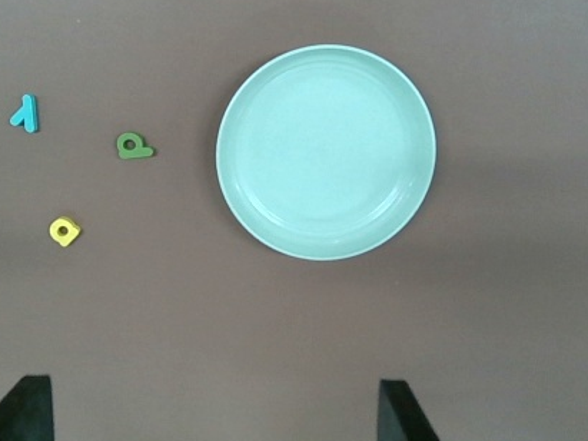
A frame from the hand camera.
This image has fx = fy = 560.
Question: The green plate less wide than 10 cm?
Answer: No

